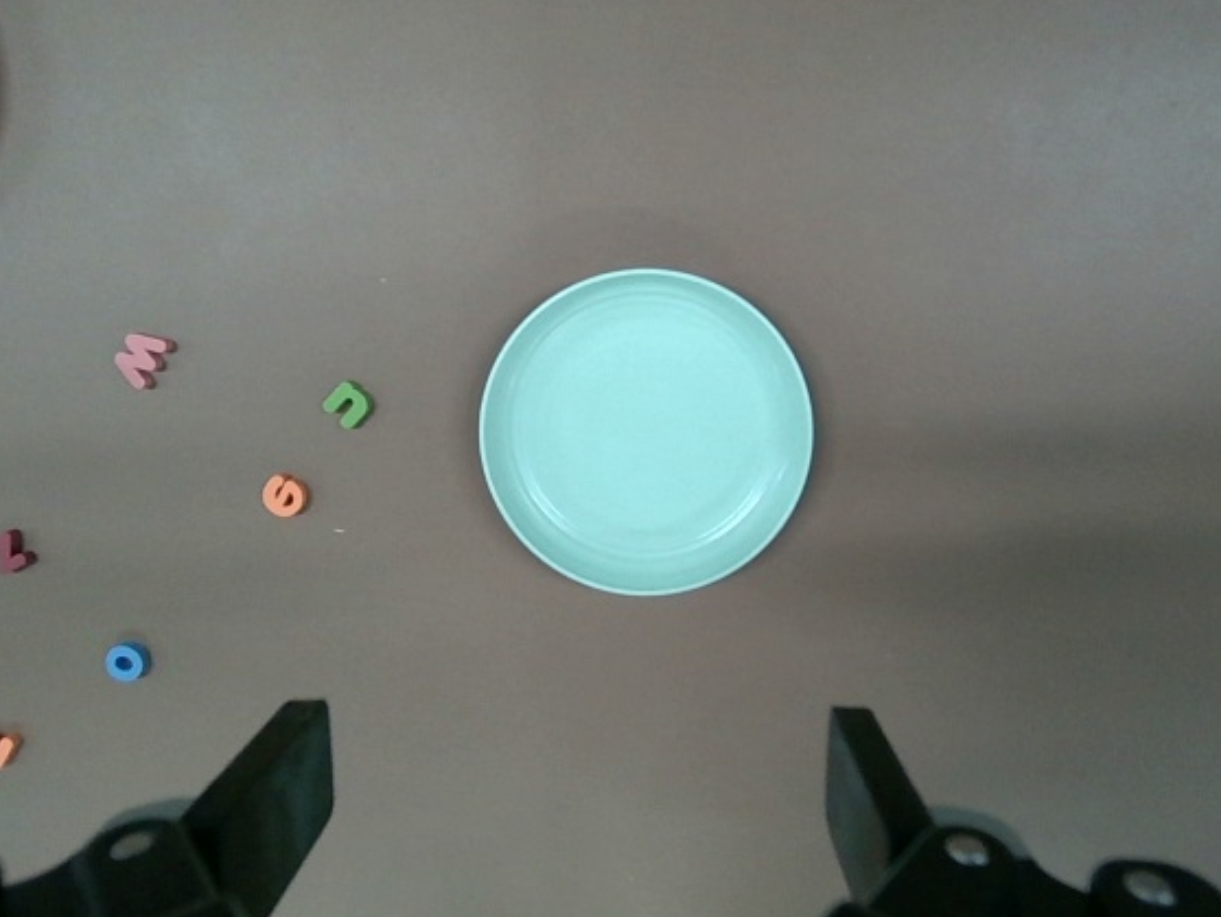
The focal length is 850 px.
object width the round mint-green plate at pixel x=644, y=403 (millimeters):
198
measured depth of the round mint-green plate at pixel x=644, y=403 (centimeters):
52.1
